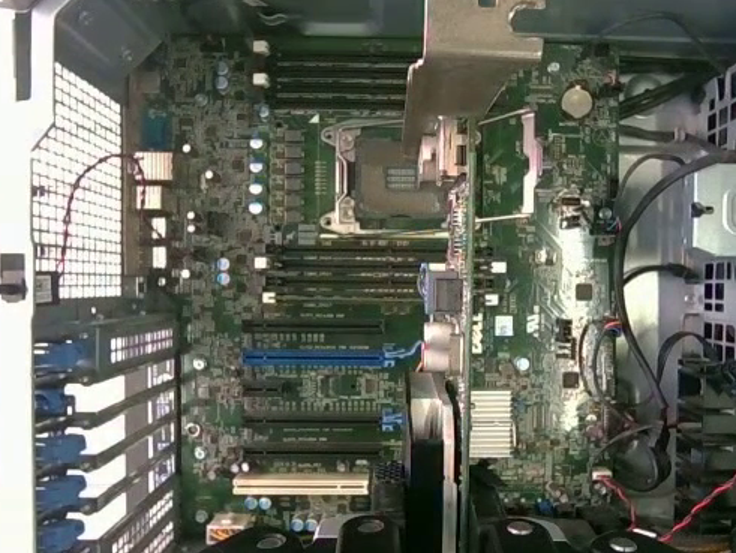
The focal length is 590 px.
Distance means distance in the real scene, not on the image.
(1) How much is the distance from point (216,468) to point (666,207)?
Solution: 13.6 in
(2) Quick one: depth of point (227,234)?
Solution: 15.3 in
(3) Estimate how far from the lens point (732,421) is.
Solution: 11.9 in
(4) Straight-line distance, point (651,321) to point (732,421)?
Solution: 3.9 in
(5) What depth does the camera see point (666,207) at?
Solution: 15.3 in
(6) Distance of point (667,316) from the lens?
Solution: 15.3 in
